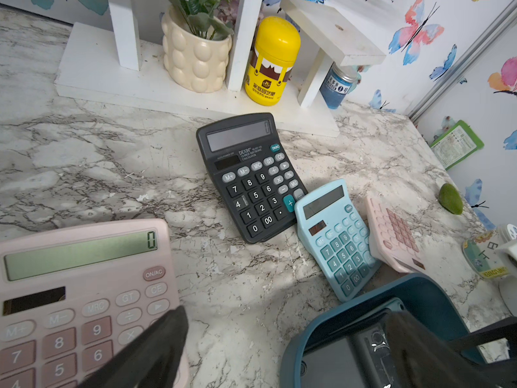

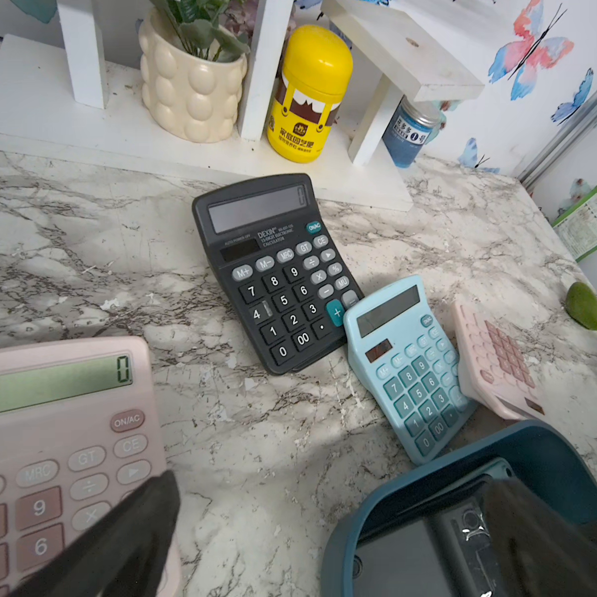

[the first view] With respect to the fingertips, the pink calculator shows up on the left side of the frame.
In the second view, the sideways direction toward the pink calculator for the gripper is left.
